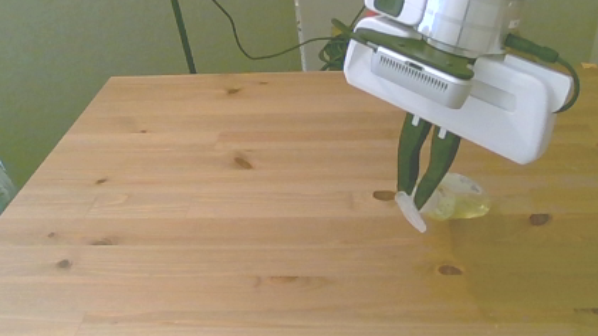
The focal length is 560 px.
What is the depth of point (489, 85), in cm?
45.7
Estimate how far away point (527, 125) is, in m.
0.442
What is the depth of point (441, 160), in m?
0.508
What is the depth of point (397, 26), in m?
0.483
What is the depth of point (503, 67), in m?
0.445
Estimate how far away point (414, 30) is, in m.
0.480
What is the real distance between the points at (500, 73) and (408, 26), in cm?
8.5
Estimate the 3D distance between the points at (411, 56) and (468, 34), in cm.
7.2
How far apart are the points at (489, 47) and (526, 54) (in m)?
0.031
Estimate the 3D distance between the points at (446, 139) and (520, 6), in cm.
13.2
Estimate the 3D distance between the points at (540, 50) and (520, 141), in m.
0.074
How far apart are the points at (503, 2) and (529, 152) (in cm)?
12.1
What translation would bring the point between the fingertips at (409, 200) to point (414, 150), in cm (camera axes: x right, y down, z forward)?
0.1, -5.1, -2.8
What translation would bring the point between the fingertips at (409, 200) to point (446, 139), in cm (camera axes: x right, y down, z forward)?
2.8, -6.3, -5.1
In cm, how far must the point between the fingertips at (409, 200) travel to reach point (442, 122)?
10.1
